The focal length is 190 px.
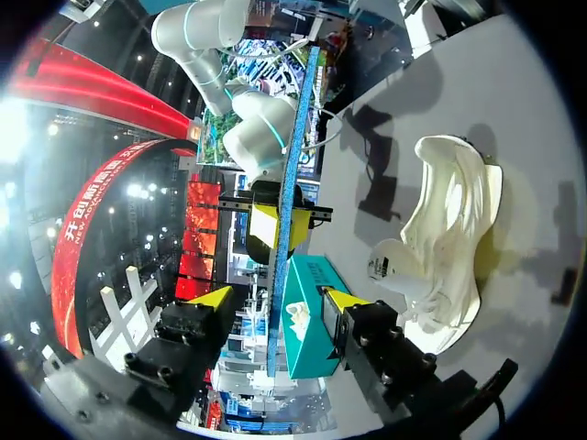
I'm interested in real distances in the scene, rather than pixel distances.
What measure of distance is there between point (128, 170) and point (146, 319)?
4.197 meters

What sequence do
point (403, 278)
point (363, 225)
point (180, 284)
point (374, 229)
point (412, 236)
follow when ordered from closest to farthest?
point (403, 278)
point (412, 236)
point (374, 229)
point (363, 225)
point (180, 284)

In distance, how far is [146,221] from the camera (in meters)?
4.802

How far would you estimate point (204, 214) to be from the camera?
20.754 feet

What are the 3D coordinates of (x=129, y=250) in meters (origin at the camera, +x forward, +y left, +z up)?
(4.143, 4.466, -0.892)

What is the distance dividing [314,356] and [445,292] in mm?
427

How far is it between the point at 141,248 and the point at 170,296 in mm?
2507

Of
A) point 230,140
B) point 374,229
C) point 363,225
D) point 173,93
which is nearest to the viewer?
point 230,140

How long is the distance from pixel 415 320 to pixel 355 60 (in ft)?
9.890

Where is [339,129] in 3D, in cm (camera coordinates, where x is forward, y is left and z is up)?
(71.1, -21.6, 36.5)

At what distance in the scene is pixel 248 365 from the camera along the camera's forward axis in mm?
4386

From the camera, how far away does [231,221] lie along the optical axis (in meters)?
6.373

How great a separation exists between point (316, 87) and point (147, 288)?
6.347 metres

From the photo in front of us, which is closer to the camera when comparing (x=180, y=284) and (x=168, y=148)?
(x=168, y=148)

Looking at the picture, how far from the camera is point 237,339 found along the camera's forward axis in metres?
4.776

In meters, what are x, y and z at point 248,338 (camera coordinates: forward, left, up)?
(4.673, 1.092, -3.374)

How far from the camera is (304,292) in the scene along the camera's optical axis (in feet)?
1.604

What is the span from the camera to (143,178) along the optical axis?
428.3 cm

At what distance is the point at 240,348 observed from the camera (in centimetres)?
476.2

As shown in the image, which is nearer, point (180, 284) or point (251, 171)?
point (251, 171)

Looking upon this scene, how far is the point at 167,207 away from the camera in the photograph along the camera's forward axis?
5807 mm

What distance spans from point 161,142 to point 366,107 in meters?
5.676

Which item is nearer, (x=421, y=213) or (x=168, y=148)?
(x=421, y=213)
